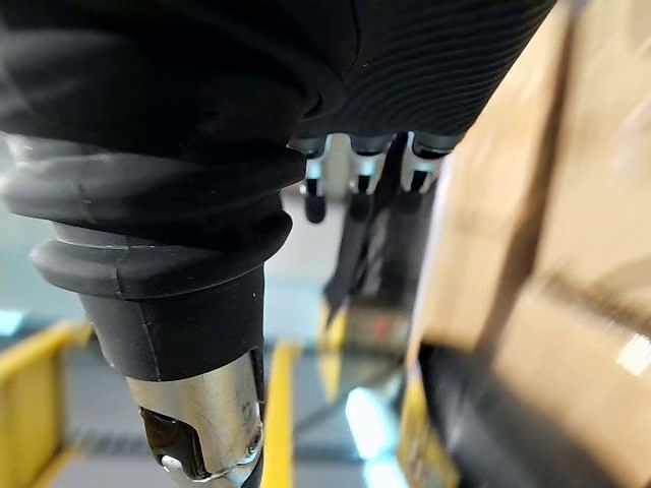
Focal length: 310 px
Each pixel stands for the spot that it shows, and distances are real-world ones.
### Tell me how far it is between the spot at column 226, row 324 and the spot at column 619, row 434. Round it.
12 in

### does the spot at column 194, row 441 sit closer to the lens than the spot at column 129, row 160 does
True or false?
false

### what depth is the spot at column 226, row 324 at
Round it.
3 in

### Give me the depth of the spot at column 619, row 434. Round it.
9 in

### Give me the depth of the spot at column 247, row 366. Round it.
3 in

### What's the distance from my viewpoint to the spot at column 183, row 435? Round it.
3 in

